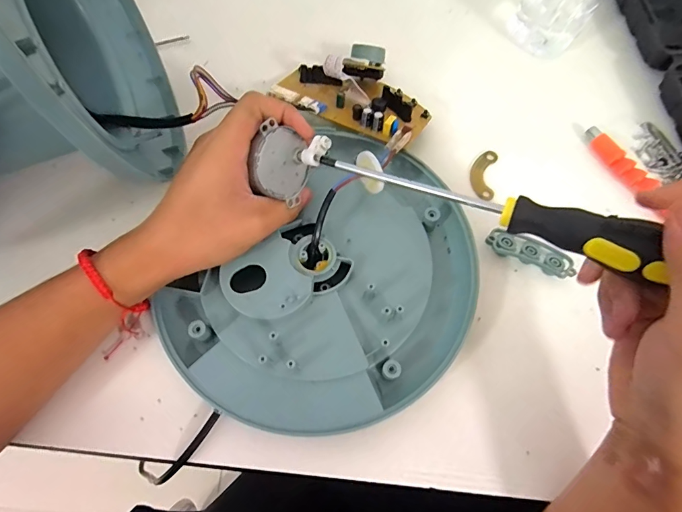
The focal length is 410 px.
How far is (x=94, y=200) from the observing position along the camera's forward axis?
362 mm

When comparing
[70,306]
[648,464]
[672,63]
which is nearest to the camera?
[648,464]

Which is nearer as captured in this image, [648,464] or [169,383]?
[648,464]

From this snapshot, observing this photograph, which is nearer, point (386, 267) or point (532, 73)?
point (386, 267)

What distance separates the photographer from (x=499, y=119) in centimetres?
38.6

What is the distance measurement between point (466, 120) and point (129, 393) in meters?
0.368

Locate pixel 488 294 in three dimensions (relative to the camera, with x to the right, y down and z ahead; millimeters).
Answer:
(119, 31, 326)

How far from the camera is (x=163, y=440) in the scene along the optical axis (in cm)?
28.4

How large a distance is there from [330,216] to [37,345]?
0.691ft

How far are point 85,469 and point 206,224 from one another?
989 millimetres

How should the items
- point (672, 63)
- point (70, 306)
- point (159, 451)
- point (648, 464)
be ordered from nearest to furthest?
1. point (648, 464)
2. point (70, 306)
3. point (159, 451)
4. point (672, 63)

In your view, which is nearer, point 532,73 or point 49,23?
point 49,23

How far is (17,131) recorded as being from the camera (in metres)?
0.296

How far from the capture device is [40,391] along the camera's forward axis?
26.7 centimetres

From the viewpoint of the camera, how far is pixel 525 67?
1.341 feet

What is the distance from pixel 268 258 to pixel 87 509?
979 millimetres

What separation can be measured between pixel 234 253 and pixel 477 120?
262mm

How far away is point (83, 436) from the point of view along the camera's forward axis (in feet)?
0.939

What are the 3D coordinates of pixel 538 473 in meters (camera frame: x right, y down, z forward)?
(0.133, 0.147, 0.272)

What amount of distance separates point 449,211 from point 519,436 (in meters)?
0.175

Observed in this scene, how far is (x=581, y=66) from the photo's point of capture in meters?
0.409

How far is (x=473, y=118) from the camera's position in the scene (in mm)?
387

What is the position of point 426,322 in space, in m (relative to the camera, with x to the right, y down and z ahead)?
(0.066, 0.051, 0.310)
